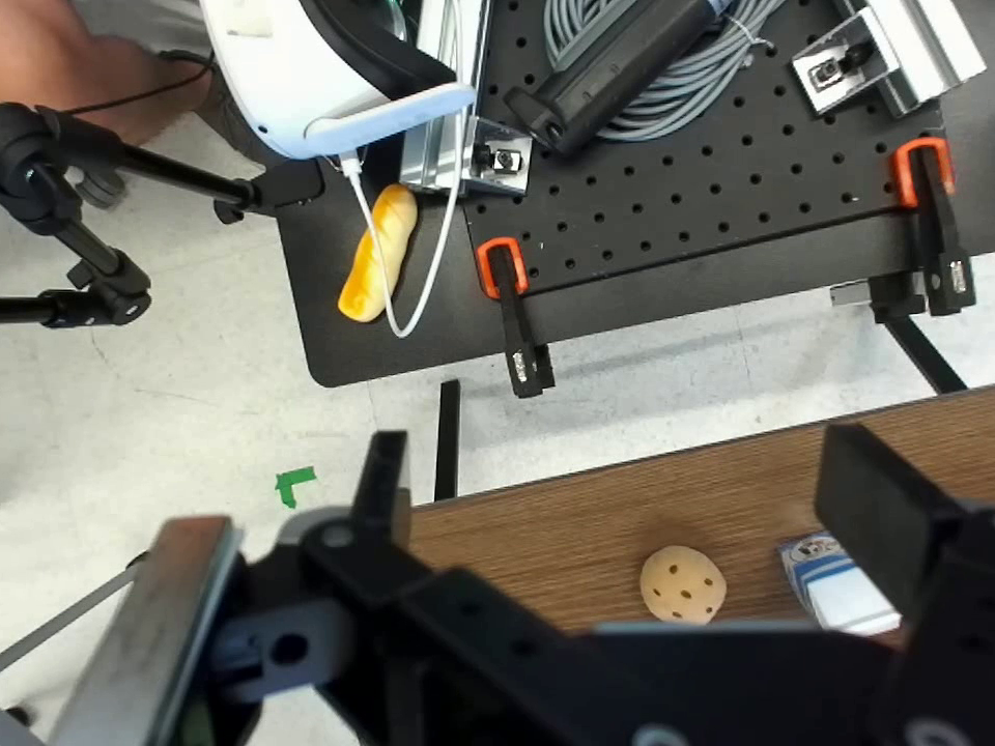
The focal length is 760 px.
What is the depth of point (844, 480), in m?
0.152
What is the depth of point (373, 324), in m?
0.561
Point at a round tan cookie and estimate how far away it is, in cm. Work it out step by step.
Pixel: (681, 581)
Opposite edges: (639, 579), (726, 590)
Size in pixels = √((726 - 639)² + (590 - 579)²) = 88 px
Actual size ≈ 5.9 cm
Distance from the camera = focal length × actual size / size in pixels = 760 × 5.9 / 88 = 51.0 cm
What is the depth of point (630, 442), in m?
1.310
